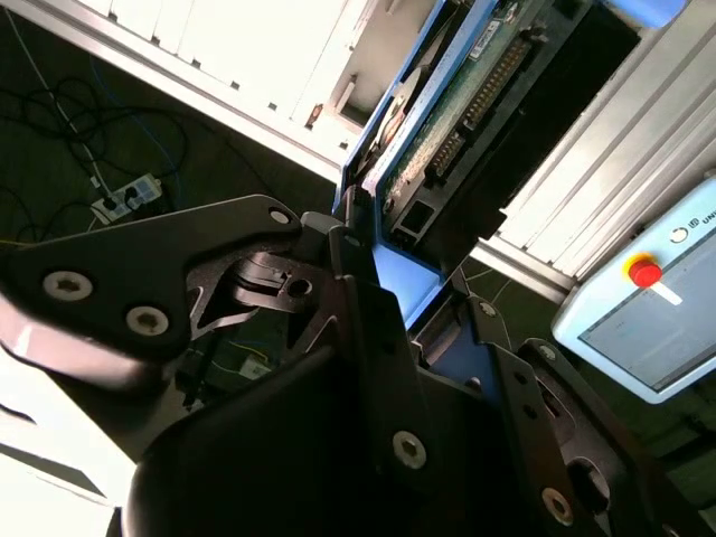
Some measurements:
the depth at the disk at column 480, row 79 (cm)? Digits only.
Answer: 11.6
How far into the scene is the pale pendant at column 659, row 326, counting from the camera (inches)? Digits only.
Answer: 20.6
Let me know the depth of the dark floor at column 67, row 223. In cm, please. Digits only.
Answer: 138.5
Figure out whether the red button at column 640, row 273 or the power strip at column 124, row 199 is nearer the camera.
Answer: red button
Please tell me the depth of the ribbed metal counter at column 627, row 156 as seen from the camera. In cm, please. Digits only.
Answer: 45.7
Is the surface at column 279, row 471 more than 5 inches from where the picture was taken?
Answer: no
